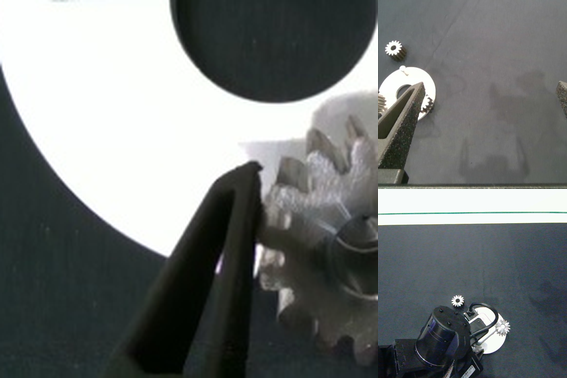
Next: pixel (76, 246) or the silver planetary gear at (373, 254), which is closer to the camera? The silver planetary gear at (373, 254)
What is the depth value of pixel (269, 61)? 6.3 in
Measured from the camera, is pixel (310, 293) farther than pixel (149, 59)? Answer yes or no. No
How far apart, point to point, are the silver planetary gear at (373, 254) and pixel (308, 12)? 2.9 in
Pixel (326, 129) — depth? 6.0 in
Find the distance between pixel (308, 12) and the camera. 6.2 in
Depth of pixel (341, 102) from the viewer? 6.0 in
